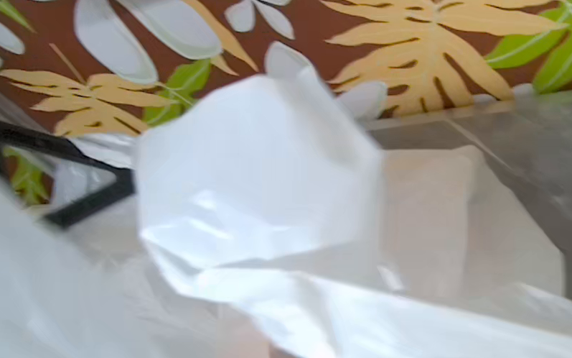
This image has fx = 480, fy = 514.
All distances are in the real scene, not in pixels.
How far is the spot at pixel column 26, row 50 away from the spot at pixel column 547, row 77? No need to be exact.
Roughly 65 cm

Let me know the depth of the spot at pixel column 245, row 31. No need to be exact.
Roughly 60 cm

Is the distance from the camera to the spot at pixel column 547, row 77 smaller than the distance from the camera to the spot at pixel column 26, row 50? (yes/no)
Yes

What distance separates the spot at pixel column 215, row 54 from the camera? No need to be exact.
Roughly 64 cm

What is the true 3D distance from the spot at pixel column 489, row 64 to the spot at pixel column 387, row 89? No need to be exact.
Roughly 12 cm

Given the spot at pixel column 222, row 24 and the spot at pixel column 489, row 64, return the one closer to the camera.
The spot at pixel column 489, row 64

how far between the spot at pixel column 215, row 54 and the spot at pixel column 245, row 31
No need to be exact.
Roughly 6 cm

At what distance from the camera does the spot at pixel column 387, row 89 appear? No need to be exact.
Roughly 59 cm

